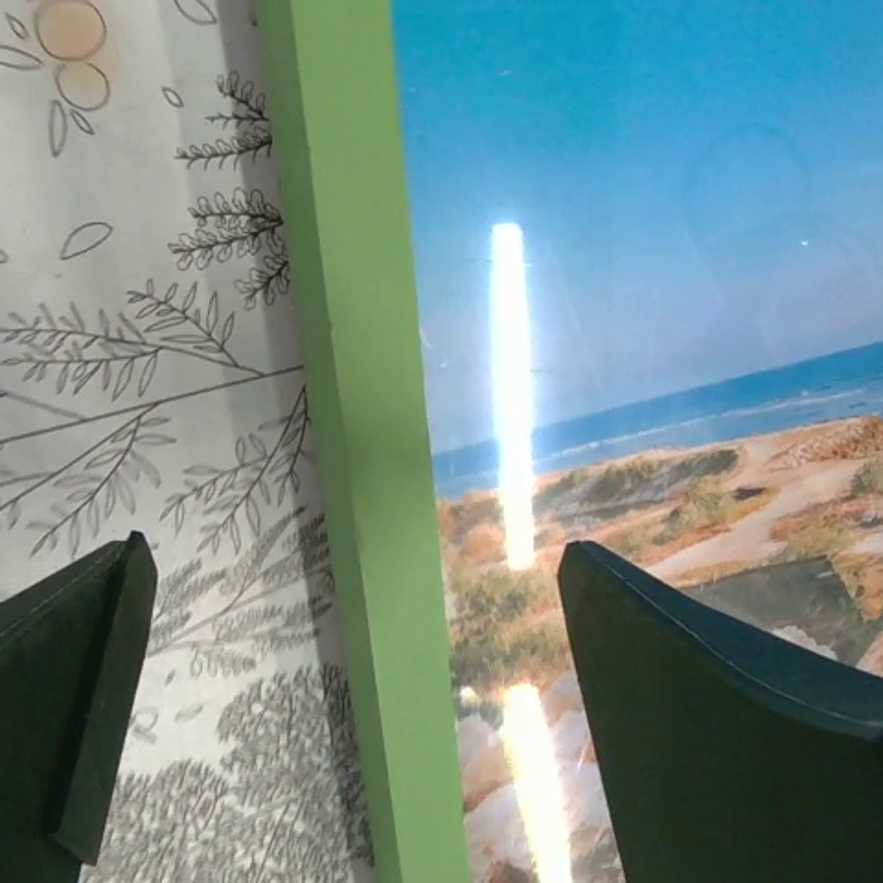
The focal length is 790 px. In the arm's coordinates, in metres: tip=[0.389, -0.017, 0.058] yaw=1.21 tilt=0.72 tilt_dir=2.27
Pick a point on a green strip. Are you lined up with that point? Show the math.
Green strip: pixel (322, 37)
Where the gripper would land if it went straight down: (281, 481)
Error right in the image ≈ 0.002 m
Error up in the image ≈ 0.093 m
Image right, in the arm's axes = (cos(yaw), sin(yaw)) = (cos(1.21), sin(1.21)) = (0.353, 0.936)
Image up, in the arm's axes = (-sin(yaw), cos(yaw)) = (-0.936, 0.353)
Move = error right × image right + error up × image up = 0.002 × (0.353, 0.936) + 0.093 × (-0.936, 0.353) = (-0.086, 0.035) m
New position = tip + move = (0.389, -0.017) + (-0.086, 0.035) = (0.303, 0.018) m
Distance to move = √((-0.086)² + 0.035²) = 0.093 m
Lined up (within 0.02 m)? 0.093 ≥ 0.02, so no
